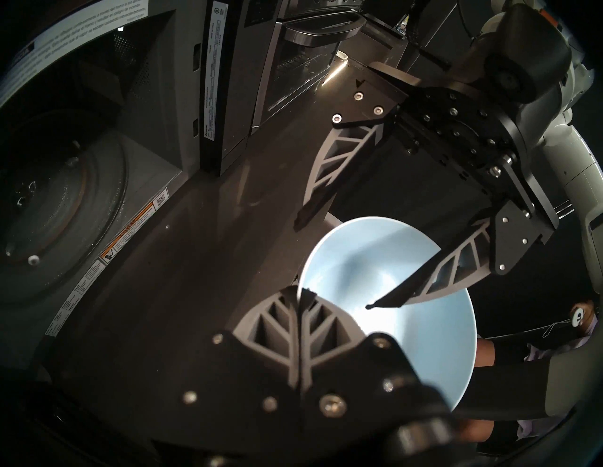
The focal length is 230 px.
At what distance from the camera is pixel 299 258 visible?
0.394 m

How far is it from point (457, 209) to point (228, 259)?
1083 mm

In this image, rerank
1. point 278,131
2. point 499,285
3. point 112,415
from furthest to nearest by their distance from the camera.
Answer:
point 499,285, point 278,131, point 112,415

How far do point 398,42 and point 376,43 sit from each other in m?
0.293

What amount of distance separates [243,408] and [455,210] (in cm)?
122.8

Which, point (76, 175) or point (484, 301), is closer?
point (76, 175)

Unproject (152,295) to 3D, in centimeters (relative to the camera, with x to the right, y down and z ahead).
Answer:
(-19.9, 8.7, 29.0)

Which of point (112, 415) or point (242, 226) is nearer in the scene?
point (112, 415)

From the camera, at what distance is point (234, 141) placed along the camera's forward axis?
0.368 metres

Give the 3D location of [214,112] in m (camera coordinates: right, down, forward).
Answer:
(-0.113, -0.158, 0.286)

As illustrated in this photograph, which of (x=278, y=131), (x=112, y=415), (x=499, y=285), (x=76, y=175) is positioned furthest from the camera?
(x=499, y=285)

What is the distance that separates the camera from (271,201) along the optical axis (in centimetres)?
42.4

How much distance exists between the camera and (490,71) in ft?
0.248

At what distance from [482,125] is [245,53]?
0.258m

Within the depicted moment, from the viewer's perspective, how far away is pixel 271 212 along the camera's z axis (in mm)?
414

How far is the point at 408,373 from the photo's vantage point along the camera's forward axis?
0.204 feet

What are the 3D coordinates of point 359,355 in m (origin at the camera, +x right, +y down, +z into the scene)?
(0.019, 0.039, 0.069)

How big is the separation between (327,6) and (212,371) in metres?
0.514

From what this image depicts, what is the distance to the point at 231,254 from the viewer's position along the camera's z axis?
0.355 meters

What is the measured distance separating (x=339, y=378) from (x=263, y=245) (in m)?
0.327

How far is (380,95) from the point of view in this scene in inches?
5.04

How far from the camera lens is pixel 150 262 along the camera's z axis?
30.7 cm

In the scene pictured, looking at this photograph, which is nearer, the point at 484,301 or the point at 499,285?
the point at 499,285
